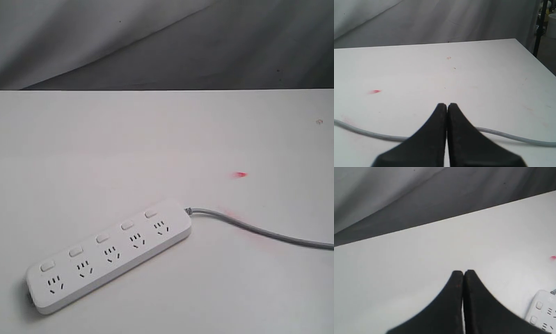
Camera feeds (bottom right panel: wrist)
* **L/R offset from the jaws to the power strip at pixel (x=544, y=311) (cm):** 19.7 right
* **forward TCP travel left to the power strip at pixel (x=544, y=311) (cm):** 29.5
